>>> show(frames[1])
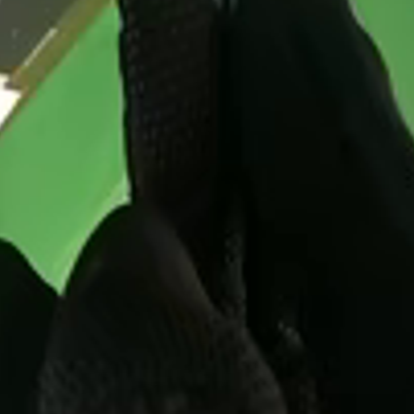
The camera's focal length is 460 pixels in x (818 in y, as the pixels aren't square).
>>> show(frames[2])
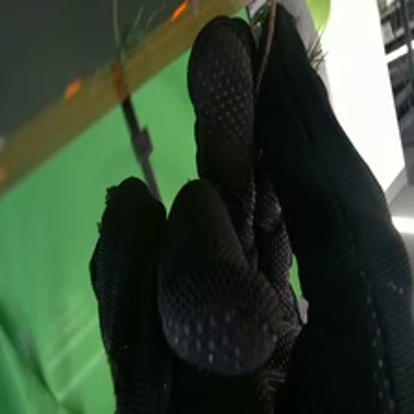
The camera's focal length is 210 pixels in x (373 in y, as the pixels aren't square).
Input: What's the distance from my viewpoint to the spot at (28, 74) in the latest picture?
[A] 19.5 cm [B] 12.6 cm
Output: A
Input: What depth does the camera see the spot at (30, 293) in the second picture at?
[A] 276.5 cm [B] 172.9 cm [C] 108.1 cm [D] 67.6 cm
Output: C
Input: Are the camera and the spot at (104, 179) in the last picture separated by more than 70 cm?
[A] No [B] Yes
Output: B
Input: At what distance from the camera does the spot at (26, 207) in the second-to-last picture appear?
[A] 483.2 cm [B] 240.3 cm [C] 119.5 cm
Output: C
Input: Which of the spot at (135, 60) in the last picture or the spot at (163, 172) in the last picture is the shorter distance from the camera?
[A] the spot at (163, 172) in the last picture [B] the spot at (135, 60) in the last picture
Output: B
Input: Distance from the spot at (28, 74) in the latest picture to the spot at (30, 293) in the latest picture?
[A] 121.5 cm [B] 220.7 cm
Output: A
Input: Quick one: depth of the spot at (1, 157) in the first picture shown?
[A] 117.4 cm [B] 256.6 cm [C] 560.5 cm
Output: A
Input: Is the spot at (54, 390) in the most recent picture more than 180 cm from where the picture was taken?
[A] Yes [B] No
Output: B
